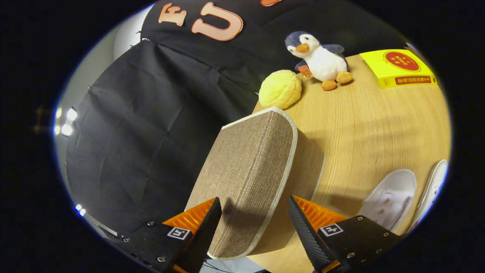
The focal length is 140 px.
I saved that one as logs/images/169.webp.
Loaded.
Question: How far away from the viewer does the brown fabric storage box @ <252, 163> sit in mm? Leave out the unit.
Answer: 156

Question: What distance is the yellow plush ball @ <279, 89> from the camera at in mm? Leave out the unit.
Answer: 389

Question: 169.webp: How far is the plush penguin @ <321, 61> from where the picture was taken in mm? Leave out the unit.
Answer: 272

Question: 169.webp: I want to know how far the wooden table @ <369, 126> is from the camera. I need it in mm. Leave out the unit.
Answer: 188

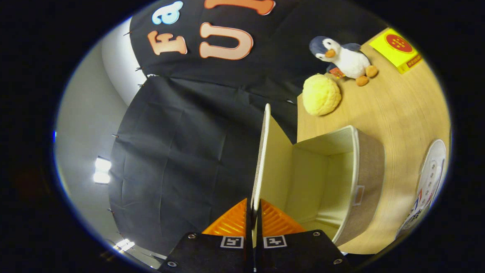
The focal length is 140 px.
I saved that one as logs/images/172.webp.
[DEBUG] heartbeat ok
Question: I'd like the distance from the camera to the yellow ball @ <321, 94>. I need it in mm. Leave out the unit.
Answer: 376

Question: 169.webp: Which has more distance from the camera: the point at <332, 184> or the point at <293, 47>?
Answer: point at <293, 47>

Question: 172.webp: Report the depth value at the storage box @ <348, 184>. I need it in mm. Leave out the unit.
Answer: 264

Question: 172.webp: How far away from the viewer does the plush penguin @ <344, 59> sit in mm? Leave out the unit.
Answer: 251

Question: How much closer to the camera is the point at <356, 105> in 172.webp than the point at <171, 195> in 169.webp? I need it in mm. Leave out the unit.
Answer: 467

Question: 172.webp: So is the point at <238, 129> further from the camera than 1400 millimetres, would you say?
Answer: no

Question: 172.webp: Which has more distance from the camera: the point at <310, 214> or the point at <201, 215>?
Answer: point at <201, 215>

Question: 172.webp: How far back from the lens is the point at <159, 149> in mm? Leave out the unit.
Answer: 850

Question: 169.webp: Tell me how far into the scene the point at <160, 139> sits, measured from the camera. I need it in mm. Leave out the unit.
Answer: 787

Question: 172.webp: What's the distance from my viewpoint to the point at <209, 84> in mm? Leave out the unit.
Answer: 966

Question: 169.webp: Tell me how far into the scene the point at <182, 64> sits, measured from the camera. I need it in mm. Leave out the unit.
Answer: 807

